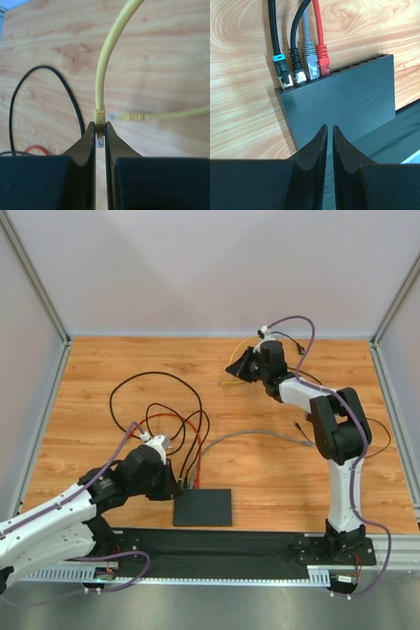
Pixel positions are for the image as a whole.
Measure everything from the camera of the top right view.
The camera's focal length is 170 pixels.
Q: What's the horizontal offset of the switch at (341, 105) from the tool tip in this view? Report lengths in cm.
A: 1.3 centimetres right
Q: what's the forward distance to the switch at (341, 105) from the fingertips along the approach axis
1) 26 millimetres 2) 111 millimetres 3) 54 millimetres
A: 3
